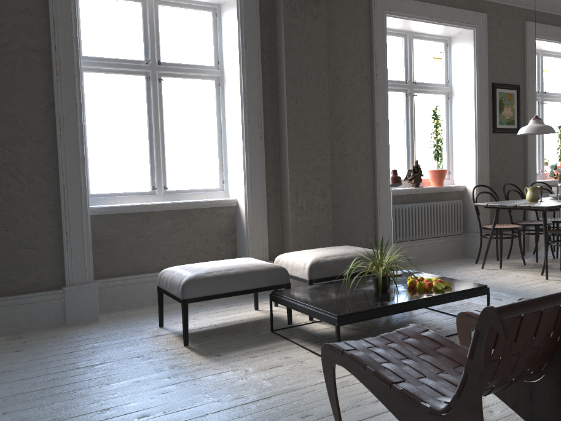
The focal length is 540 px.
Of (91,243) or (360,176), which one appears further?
(360,176)

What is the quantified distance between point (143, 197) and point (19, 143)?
1.15 m

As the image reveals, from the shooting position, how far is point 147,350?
3.62 metres

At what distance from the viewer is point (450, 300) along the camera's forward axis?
3.59 m

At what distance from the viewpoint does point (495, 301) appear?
447 cm

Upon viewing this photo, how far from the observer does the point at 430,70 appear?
11330 mm

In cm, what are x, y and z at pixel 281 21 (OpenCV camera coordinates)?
(1, -173, 497)

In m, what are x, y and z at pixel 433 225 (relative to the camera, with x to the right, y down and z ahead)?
(1.81, 0.18, 6.35)

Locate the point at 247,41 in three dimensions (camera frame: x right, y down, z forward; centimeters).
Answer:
(-29, -154, 496)

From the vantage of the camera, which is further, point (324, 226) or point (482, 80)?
point (482, 80)

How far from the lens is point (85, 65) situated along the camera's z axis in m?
4.69

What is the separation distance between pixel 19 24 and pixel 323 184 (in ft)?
9.25

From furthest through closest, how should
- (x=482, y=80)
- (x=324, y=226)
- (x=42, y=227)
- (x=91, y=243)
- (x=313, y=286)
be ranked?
1. (x=482, y=80)
2. (x=324, y=226)
3. (x=91, y=243)
4. (x=42, y=227)
5. (x=313, y=286)

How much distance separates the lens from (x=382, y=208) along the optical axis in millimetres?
5792

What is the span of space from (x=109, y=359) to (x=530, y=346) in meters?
2.58

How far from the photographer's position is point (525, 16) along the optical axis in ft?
22.4

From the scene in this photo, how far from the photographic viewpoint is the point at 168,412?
2666 mm

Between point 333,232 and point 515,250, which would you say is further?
point 515,250

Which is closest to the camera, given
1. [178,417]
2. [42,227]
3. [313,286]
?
[178,417]

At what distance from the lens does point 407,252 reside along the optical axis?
6292mm

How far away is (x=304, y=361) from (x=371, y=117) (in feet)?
10.4

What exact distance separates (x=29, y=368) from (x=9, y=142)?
5.54 ft

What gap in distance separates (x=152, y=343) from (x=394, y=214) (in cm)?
325
